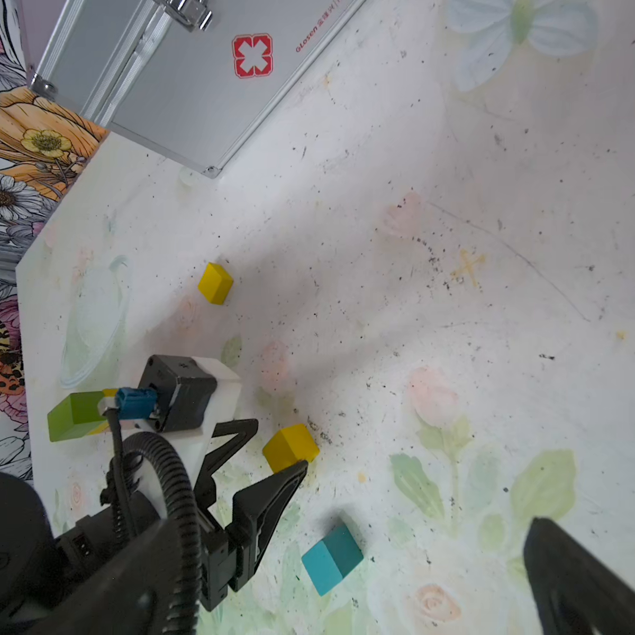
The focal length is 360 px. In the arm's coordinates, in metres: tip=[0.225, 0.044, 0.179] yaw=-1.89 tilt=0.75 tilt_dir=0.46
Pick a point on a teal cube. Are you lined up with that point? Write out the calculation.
Teal cube: pixel (332, 559)
Going straight down, the gripper lands at: (490, 425)
Offset right in the image ≈ -0.108 m
Offset up in the image ≈ -0.097 m
Image right, in the arm's axes = (cos(yaw), sin(yaw)) = (cos(-1.89), sin(-1.89)) = (-0.314, -0.949)
Image up, in the arm's axes = (-sin(yaw), cos(yaw)) = (0.949, -0.314)
Move = offset right × image right + offset up × image up = -0.108 × (-0.314, -0.949) + (-0.097) × (0.949, -0.314) = (-0.058, 0.133) m
Goal = tip + move = (0.225, 0.044) + (-0.058, 0.133) = (0.167, 0.177) m
Distance to move = √((-0.058)² + 0.133²) = 0.145 m
Lined up (within 0.02 m)? 0.145 ≥ 0.02, so no
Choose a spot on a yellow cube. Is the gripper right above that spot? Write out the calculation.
Yellow cube: pixel (290, 448)
Going straight down, the gripper lands at: (490, 425)
Offset right in the image ≈ -0.150 m
Offset up in the image ≈ -0.026 m
Image right, in the arm's axes = (cos(yaw), sin(yaw)) = (cos(-1.89), sin(-1.89)) = (-0.314, -0.949)
Image up, in the arm's axes = (-sin(yaw), cos(yaw)) = (0.949, -0.314)
Move = offset right × image right + offset up × image up = -0.150 × (-0.314, -0.949) + (-0.026) × (0.949, -0.314) = (0.022, 0.151) m
Goal = tip + move = (0.225, 0.044) + (0.022, 0.151) = (0.247, 0.195) m
Distance to move = √(0.022² + 0.151²) = 0.153 m
Lined up (within 0.02 m)? 0.153 ≥ 0.02, so no
